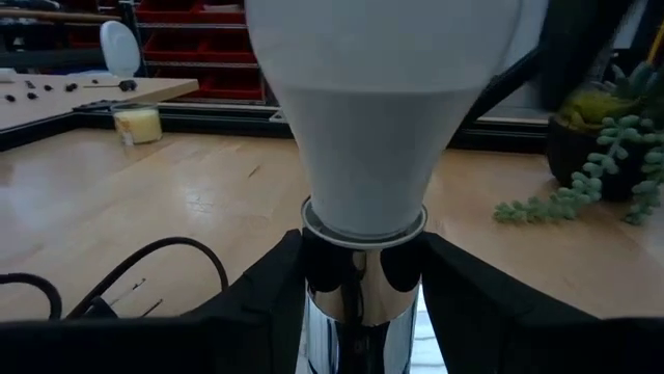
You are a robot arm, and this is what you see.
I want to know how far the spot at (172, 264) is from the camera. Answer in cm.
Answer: About 20.1cm.
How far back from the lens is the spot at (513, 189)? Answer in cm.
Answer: About 30.1cm.
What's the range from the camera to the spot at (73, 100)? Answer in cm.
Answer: About 60.4cm.
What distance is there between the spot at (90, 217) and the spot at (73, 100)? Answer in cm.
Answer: About 49.6cm.
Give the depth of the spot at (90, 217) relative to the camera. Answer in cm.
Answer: About 24.9cm.
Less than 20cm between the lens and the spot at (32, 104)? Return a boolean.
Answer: False
